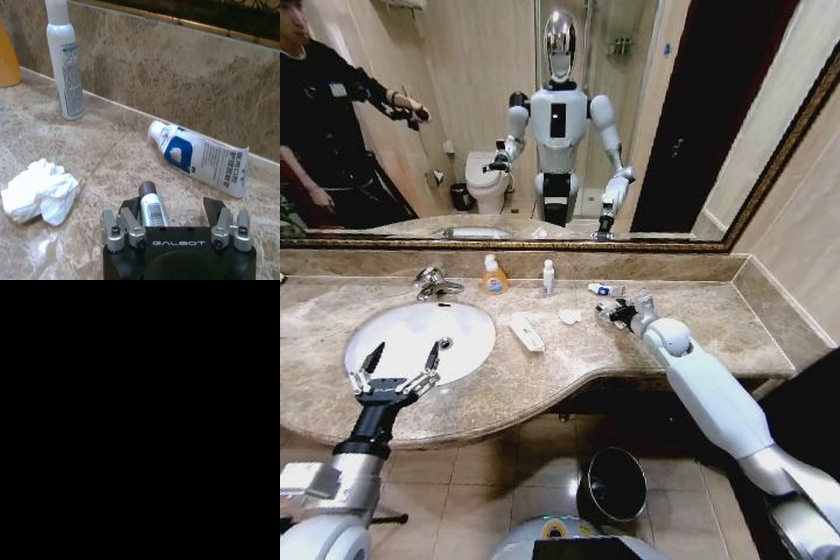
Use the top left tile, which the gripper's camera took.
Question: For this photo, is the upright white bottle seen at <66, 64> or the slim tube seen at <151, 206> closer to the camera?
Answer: It's the slim tube.

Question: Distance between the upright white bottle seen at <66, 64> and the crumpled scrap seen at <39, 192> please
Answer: Straight line: 15.3 cm.

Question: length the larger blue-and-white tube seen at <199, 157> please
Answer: Roughly 11.8 cm.

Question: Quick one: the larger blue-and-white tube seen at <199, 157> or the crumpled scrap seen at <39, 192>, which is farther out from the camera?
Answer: The farther one is the larger blue-and-white tube.

